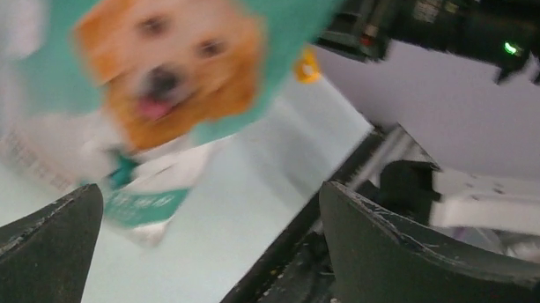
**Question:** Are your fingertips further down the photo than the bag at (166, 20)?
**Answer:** yes

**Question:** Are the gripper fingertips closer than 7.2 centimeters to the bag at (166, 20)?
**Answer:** no

